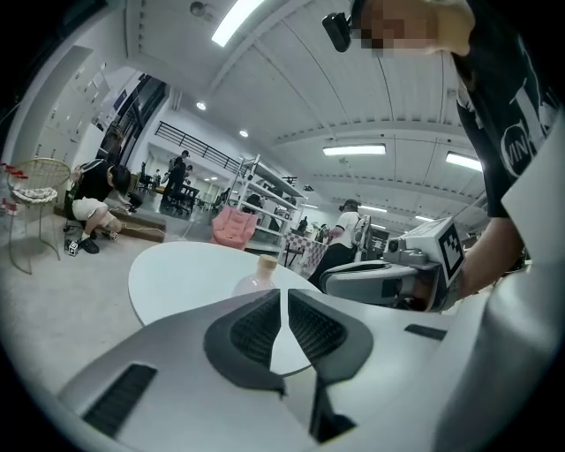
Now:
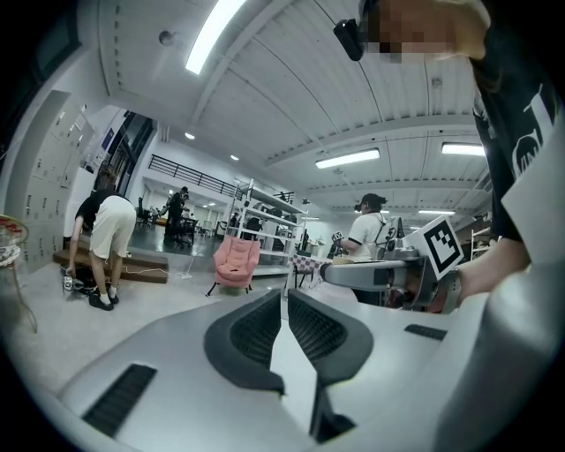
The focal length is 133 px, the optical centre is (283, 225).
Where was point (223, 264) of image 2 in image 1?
[220, 230]
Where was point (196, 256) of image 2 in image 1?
[194, 222]
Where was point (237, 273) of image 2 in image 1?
[232, 240]
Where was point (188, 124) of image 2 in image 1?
[203, 94]
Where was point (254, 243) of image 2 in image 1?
[252, 216]
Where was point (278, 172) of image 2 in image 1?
[285, 153]
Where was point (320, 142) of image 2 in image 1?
[330, 129]
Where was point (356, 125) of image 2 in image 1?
[367, 119]
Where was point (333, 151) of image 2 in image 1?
[341, 140]
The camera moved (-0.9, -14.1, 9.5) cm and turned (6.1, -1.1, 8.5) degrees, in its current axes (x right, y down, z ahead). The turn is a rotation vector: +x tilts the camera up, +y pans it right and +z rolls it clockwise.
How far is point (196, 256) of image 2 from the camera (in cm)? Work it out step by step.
Same point in image 1: (194, 222)
Lens distortion: too large to triangulate
Estimated depth: about 228.4 cm
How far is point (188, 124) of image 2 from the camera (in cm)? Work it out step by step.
Same point in image 1: (203, 94)
Lens distortion: too large to triangulate
Estimated depth: about 186.9 cm
